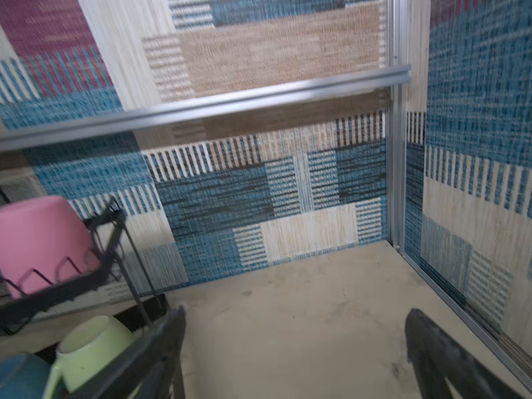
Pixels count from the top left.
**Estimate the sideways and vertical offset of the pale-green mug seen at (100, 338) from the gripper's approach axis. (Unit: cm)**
Left 26.0 cm, then down 20.1 cm.

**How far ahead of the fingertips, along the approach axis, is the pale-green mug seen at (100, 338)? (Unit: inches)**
4.9 in.

